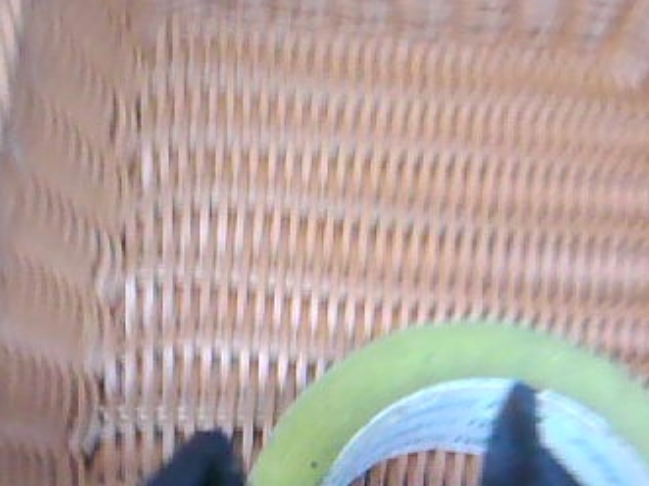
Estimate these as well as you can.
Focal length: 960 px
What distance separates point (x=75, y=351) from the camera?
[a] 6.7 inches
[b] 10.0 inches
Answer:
b
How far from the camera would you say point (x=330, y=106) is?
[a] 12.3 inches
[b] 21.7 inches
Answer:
a
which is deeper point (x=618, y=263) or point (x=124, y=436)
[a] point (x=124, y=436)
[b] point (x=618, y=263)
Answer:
b
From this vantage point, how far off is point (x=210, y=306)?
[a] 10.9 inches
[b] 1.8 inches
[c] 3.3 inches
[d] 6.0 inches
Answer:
a
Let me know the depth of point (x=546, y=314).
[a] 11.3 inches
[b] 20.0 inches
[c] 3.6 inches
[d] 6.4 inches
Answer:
a
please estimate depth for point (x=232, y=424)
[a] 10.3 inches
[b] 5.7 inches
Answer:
a
